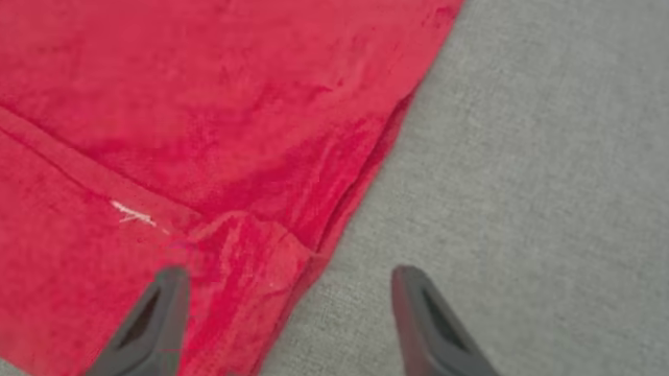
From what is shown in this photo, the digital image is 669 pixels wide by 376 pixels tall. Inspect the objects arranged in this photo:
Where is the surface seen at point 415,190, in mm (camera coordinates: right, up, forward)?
(33, -1, 218)

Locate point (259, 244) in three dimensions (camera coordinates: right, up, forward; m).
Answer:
(-0.029, -0.022, 0.194)

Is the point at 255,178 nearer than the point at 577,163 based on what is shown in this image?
Yes

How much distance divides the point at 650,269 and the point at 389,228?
0.114 m

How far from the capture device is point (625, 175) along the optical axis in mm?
238

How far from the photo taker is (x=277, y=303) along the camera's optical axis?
0.189 meters

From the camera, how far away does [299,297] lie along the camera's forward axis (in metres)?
0.194

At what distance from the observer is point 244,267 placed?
0.191 meters

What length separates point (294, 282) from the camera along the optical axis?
0.192m

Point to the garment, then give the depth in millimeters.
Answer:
[37, 90], 208 millimeters

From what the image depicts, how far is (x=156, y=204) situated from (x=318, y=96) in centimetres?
8.2

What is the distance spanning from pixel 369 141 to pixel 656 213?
0.131 meters

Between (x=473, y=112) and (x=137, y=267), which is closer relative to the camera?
(x=137, y=267)

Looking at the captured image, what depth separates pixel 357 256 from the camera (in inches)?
8.03

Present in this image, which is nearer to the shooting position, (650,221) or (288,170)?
(288,170)

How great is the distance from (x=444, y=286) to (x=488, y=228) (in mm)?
32

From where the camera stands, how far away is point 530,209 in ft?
0.734

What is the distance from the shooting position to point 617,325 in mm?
213
